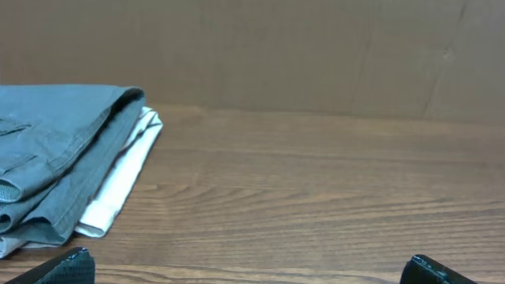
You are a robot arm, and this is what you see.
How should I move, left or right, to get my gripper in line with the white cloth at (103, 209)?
Left
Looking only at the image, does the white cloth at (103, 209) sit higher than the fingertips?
Yes
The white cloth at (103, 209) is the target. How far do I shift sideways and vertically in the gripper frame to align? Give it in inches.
6.0 inches to the left, then 5.0 inches down
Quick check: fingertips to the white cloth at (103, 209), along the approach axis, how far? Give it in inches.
Around 8.0 inches
